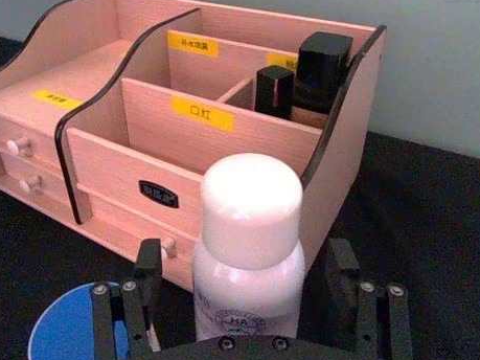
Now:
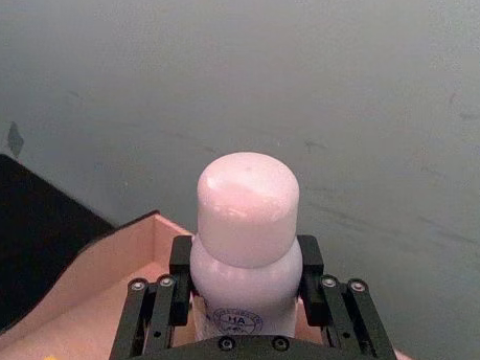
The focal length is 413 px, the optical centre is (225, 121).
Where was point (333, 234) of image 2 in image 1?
out of view
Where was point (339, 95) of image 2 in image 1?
out of view
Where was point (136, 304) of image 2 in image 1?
on the gripper
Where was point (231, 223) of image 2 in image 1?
moved
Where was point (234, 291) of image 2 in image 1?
moved
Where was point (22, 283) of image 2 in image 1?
out of view
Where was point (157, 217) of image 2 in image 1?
out of view
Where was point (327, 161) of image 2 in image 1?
out of view
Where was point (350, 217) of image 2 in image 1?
out of view
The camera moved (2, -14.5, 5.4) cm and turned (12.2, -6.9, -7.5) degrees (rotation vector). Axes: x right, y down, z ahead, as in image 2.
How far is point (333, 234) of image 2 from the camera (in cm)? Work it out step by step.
Match in image 1: out of view, so can't triangulate
Depth by eye ≈ 38.9 cm
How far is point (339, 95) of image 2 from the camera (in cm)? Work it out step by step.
Match in image 1: out of view, so can't triangulate
Depth by eye ≈ 35.4 cm
